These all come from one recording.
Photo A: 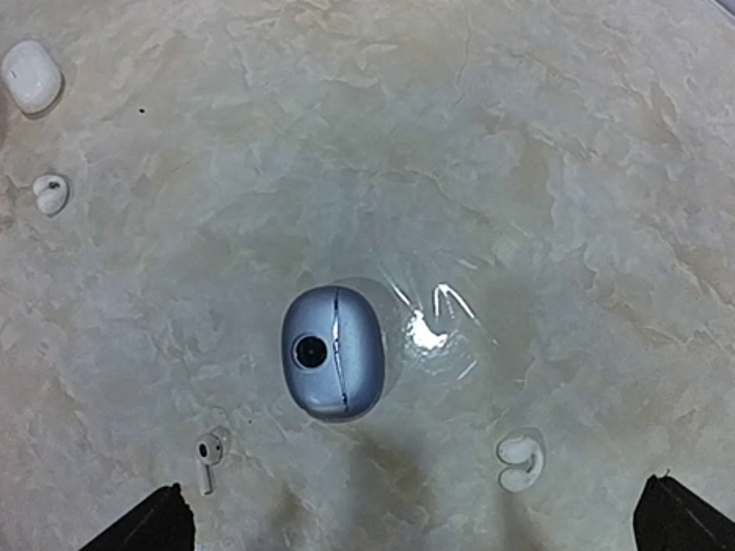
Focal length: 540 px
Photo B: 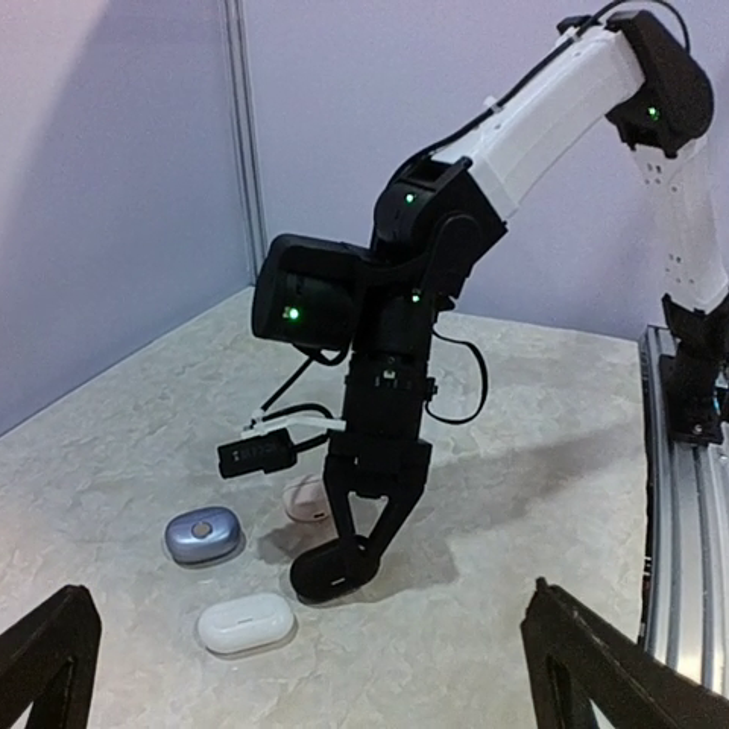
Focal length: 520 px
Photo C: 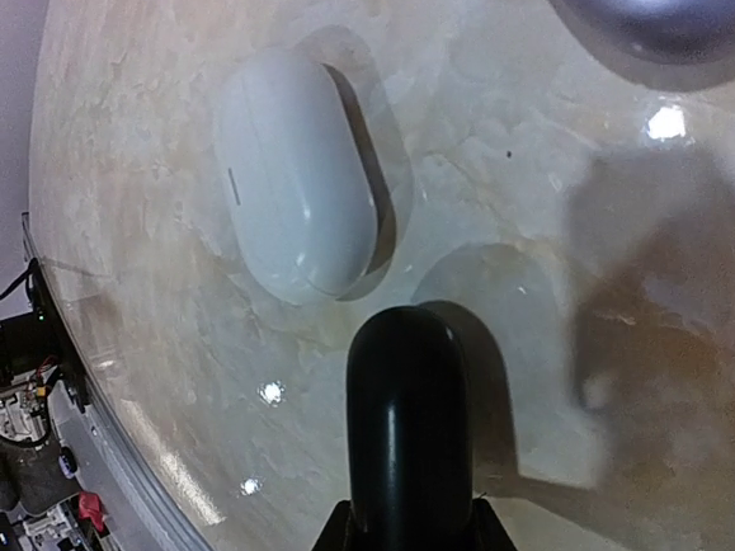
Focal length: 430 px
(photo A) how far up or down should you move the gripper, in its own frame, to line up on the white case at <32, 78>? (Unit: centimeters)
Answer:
up 7.0 centimeters
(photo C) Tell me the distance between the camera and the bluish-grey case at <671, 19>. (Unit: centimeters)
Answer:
around 4.5 centimeters
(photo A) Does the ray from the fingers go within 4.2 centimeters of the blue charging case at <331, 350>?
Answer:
no
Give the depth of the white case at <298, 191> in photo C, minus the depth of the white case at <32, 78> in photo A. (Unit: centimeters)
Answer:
-20.0 centimeters
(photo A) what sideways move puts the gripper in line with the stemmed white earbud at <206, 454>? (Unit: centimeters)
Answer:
left 10.4 centimeters
